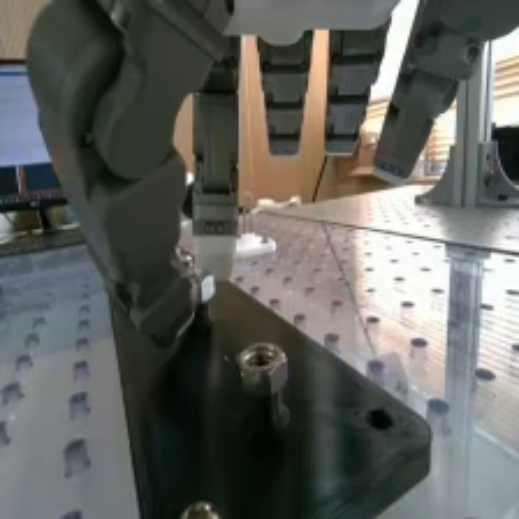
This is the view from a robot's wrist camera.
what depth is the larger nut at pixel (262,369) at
3.1 inches.

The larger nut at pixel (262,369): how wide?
0.4 inches.

